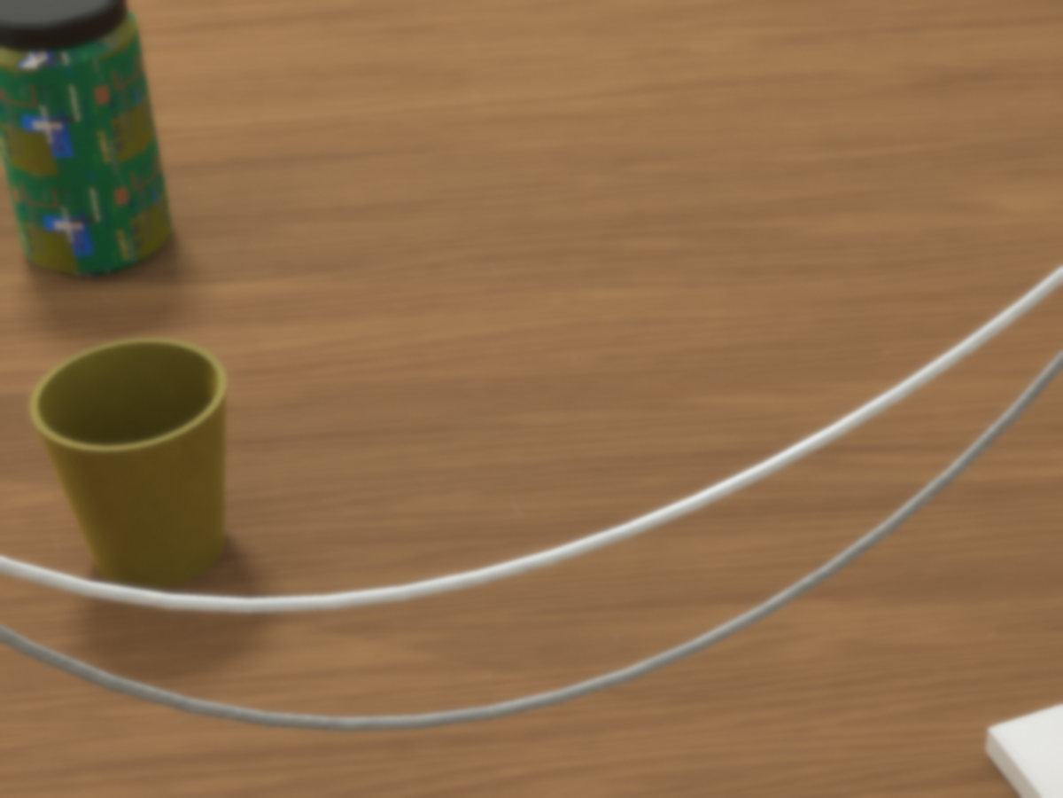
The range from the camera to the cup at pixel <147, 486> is 764 mm.
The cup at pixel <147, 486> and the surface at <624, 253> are 320 mm apart.
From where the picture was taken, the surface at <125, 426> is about 823 mm away.
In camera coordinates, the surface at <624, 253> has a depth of 997 mm.
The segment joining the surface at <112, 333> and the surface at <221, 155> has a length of 178 mm.
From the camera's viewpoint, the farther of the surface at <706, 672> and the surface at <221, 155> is the surface at <221, 155>.
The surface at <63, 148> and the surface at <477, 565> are 312 mm apart.
